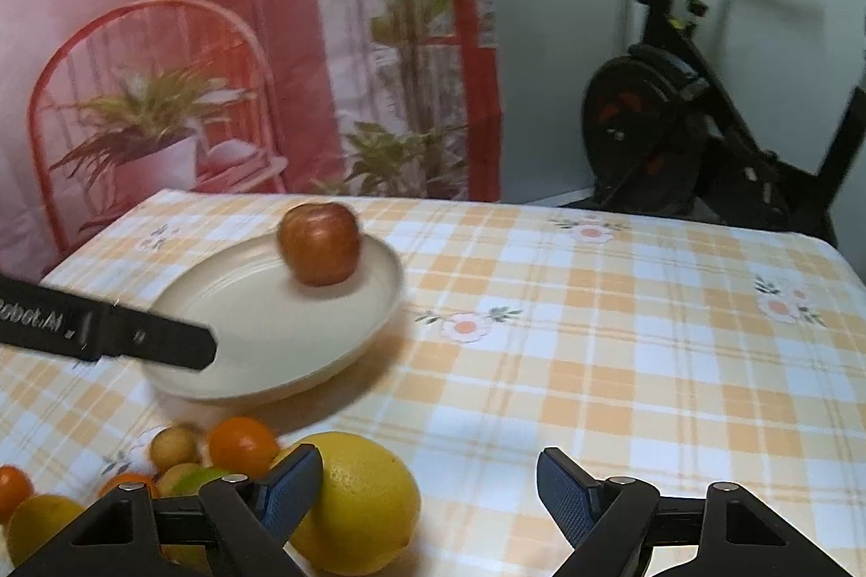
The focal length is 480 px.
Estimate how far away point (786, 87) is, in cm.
84.7
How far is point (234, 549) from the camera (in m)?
0.067
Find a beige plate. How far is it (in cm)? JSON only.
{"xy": [285, 335], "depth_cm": 31.3}
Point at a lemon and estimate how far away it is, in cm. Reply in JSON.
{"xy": [363, 519], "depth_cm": 13.4}
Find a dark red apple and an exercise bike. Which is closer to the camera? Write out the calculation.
Dark red apple: pixel (317, 235), depth ≈ 32.0 cm
Exercise bike: pixel (667, 140), depth ≈ 104.4 cm
Depths: 32.0 < 104.4
Closer: dark red apple
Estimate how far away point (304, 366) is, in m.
0.286
